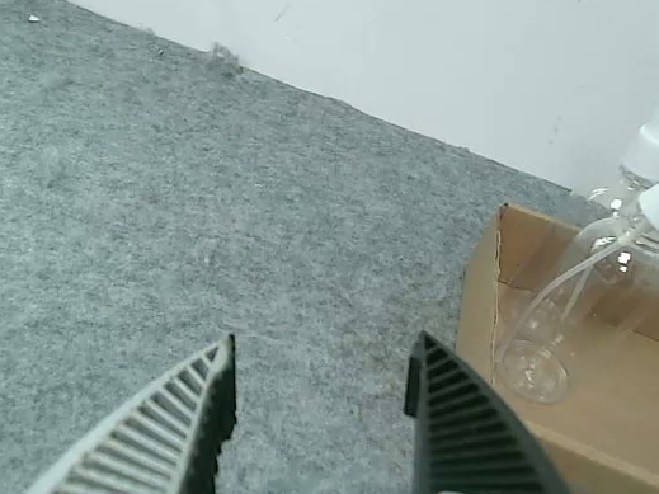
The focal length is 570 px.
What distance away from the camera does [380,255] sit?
0.388 metres

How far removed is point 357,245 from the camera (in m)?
0.388

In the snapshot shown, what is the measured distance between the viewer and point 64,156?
37.8 cm

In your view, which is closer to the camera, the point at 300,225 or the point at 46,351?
the point at 46,351

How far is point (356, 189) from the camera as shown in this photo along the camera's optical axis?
437mm

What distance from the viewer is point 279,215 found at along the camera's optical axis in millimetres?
389

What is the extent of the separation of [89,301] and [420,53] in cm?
37.5

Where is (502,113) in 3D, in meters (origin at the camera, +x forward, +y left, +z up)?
(0.540, -0.158, 0.122)

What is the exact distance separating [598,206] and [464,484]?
0.284m

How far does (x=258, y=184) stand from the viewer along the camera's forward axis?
408 mm

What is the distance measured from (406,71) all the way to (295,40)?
0.361 feet

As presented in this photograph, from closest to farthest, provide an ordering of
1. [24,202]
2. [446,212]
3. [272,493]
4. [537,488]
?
1. [537,488]
2. [272,493]
3. [24,202]
4. [446,212]

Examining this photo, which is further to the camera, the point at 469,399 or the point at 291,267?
the point at 291,267

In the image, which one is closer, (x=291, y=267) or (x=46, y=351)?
(x=46, y=351)

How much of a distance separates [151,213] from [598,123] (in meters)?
0.394

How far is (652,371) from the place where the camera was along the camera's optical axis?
36.5 cm

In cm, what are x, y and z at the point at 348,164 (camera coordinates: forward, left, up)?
(46.1, -1.5, 6.6)

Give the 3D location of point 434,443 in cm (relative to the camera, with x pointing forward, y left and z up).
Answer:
(9.8, -1.8, -3.3)

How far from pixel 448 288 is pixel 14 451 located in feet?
0.872

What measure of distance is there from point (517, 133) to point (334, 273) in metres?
0.281

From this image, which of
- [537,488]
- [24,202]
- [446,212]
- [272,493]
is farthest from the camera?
[446,212]

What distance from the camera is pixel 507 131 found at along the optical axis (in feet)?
1.797

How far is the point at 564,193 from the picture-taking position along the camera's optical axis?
523mm
